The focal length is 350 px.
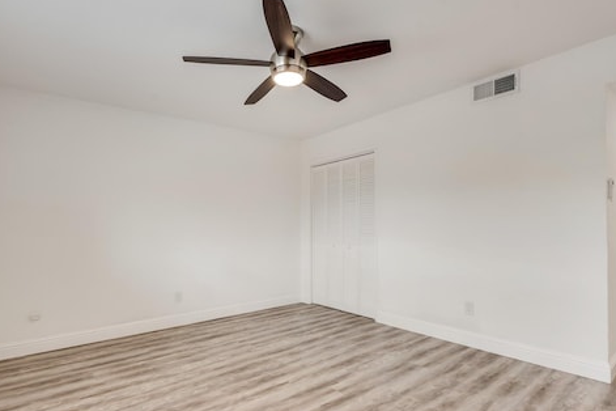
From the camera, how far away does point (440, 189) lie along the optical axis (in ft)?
12.3

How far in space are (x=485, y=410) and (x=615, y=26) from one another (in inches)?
110

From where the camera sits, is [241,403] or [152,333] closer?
[241,403]

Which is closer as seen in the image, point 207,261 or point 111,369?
point 111,369

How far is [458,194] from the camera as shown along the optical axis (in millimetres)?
3589

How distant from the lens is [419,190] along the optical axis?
3941mm

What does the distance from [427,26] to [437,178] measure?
1.67m

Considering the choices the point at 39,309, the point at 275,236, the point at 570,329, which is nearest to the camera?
the point at 570,329

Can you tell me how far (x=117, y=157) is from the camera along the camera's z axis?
389cm

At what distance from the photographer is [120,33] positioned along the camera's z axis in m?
2.53

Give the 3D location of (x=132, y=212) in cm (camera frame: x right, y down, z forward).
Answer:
(-202, 9, 394)

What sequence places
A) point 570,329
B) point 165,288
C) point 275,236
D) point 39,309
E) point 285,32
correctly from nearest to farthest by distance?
1. point 285,32
2. point 570,329
3. point 39,309
4. point 165,288
5. point 275,236

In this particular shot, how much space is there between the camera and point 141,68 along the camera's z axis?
3.06 metres

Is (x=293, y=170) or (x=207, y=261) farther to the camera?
(x=293, y=170)

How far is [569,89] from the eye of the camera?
290cm

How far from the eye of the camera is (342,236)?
16.2 feet

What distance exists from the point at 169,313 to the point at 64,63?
2.78 metres

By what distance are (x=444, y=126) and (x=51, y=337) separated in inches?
179

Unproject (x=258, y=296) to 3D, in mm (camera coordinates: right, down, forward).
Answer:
(-725, 1325, 4930)

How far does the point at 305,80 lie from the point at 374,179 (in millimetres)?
2156

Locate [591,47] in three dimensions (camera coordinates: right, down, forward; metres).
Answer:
(2.18, -1.20, 2.80)

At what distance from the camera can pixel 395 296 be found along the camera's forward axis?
4.10m

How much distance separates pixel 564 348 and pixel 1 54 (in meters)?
5.10
